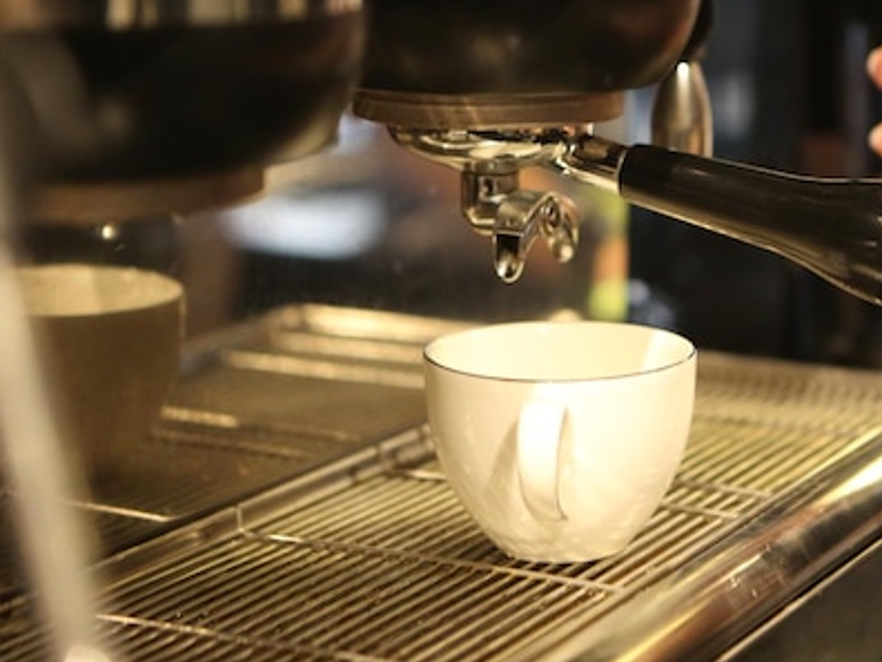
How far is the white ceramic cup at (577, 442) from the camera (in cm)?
96.1
